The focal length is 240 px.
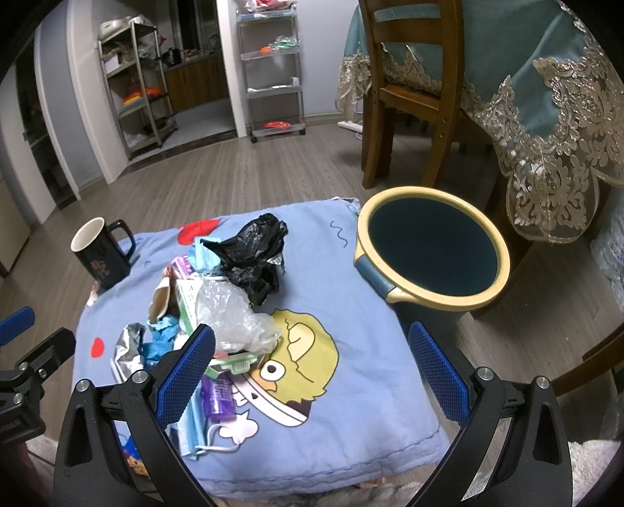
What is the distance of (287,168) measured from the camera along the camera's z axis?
1.04 metres

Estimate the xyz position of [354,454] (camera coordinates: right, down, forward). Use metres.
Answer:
(0.041, 0.192, 0.173)

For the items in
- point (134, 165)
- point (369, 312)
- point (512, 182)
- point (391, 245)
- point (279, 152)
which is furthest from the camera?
point (134, 165)

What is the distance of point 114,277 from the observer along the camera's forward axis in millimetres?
314

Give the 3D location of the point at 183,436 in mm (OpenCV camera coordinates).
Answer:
(-126, 173, 159)

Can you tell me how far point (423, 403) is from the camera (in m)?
0.20

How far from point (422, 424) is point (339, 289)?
0.649 ft

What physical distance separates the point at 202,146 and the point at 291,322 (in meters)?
1.62

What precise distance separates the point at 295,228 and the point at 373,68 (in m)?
0.64

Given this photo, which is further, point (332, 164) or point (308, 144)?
point (308, 144)

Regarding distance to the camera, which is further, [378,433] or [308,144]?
[308,144]

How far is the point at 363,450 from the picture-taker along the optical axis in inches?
6.90

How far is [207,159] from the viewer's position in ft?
4.03

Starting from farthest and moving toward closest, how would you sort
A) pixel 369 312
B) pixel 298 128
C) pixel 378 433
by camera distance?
pixel 298 128 > pixel 369 312 > pixel 378 433

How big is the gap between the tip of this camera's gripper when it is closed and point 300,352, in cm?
15.0

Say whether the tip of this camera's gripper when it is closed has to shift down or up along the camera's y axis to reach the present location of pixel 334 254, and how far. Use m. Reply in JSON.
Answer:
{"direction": "up", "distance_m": 0.042}

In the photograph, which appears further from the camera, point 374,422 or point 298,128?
point 298,128

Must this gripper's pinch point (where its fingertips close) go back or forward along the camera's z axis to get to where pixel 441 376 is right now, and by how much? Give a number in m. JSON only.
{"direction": "back", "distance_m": 0.056}

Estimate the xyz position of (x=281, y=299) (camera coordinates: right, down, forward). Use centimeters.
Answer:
(-4.1, 5.4, 30.5)

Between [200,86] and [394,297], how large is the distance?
3426mm

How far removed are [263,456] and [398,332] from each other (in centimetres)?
20.8

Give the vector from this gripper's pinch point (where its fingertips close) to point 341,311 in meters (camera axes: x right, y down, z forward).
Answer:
(0.034, 0.029, 0.157)

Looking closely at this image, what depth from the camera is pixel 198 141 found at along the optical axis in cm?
151.0

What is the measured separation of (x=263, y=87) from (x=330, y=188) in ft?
2.89

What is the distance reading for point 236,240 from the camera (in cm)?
28.6

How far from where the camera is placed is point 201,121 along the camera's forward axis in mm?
2003

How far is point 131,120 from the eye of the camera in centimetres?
148.6
